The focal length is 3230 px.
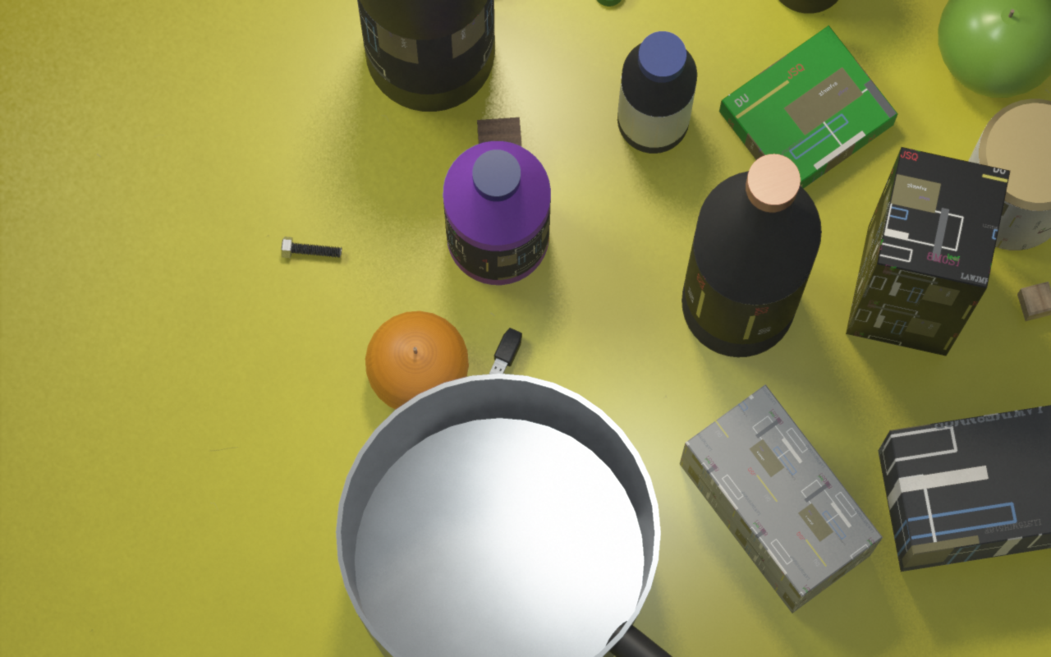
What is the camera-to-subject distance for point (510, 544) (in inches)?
82.69

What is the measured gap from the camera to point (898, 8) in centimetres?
218.8

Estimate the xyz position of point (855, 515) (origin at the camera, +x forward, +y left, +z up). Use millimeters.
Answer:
(2032, -208, -118)

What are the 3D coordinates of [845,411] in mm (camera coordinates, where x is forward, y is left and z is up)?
(2125, -211, -54)

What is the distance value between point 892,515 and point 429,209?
14.48 inches

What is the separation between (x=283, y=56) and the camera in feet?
7.148

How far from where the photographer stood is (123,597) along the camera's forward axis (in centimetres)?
209.6

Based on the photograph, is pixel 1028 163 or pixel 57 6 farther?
pixel 57 6

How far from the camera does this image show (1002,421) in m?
2.051

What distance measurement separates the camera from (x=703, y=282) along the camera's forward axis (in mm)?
2001

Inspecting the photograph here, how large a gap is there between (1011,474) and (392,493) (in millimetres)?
400

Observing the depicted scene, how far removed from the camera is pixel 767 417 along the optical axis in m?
2.046

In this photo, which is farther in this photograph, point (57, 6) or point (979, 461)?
point (57, 6)

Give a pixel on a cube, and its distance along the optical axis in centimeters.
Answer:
[1035,300], 212.2 centimeters

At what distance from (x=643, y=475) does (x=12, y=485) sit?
425mm

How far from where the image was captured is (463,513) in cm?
210.5

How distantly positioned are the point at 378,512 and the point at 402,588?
0.053 m
